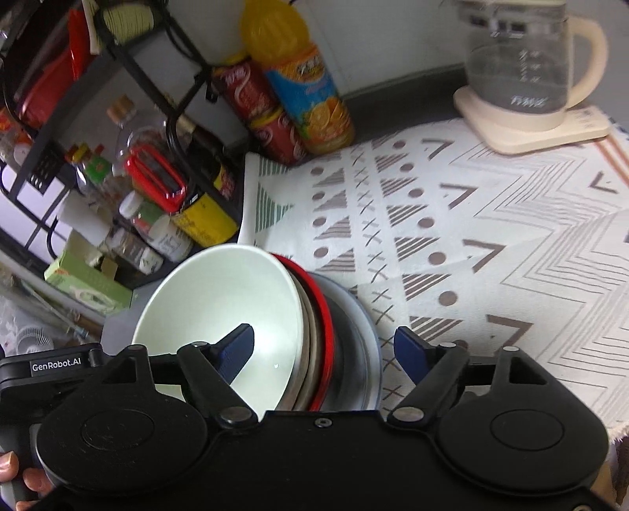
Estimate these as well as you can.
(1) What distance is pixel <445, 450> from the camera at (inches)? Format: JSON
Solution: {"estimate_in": 1.7}
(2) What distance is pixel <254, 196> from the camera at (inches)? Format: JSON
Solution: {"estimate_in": 14.8}
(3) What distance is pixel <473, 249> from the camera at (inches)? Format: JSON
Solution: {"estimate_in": 10.4}
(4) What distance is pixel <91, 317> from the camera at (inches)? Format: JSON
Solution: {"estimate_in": 44.1}
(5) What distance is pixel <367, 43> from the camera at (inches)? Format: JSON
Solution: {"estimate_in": 14.1}
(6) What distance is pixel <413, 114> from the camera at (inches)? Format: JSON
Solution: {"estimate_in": 15.6}
